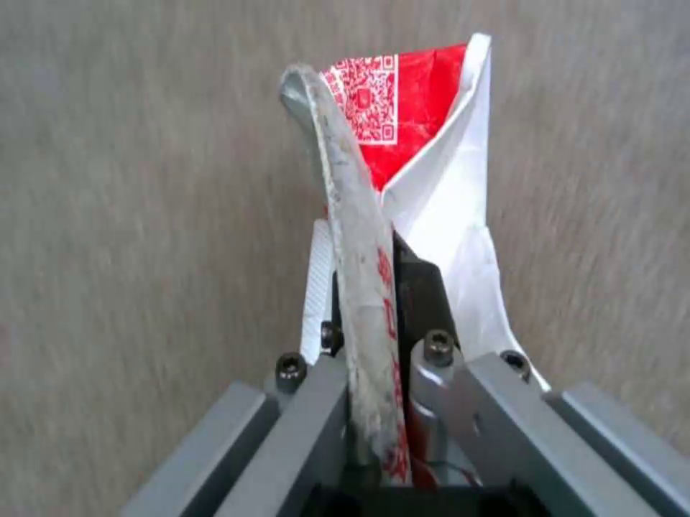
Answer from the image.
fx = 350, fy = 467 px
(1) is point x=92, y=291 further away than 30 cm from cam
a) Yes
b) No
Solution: b
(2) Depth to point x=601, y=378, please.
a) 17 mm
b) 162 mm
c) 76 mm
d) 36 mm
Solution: b
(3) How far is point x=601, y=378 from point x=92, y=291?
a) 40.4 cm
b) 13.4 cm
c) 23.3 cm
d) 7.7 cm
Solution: c
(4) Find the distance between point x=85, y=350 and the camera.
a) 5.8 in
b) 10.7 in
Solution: a
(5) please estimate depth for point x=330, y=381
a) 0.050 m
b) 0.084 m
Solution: b
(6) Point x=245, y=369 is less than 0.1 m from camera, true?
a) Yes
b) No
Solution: b
